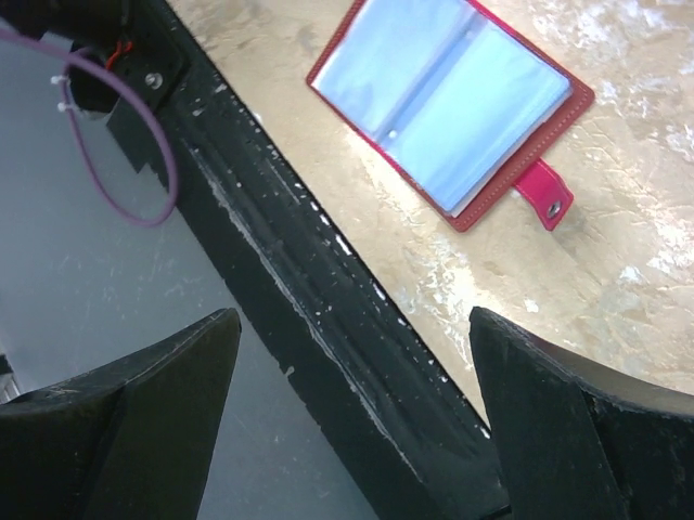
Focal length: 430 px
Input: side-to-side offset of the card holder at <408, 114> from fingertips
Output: Estimate: 34 mm to the right.
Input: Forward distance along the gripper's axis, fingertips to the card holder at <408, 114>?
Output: 161 mm ahead.
